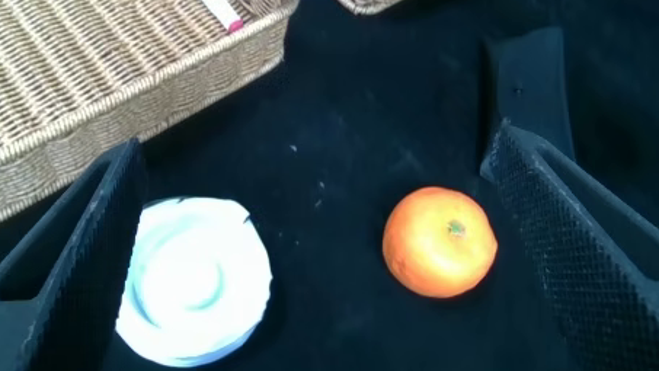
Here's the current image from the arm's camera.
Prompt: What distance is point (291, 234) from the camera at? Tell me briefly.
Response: Point (291, 234) lies at roughly 34.1 centimeters from the camera.

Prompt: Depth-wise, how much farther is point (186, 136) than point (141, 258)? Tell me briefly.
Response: Point (186, 136) sits deeper in the scene than point (141, 258), by 7.2 centimeters.

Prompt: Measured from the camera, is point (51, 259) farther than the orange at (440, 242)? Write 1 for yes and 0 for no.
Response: 0

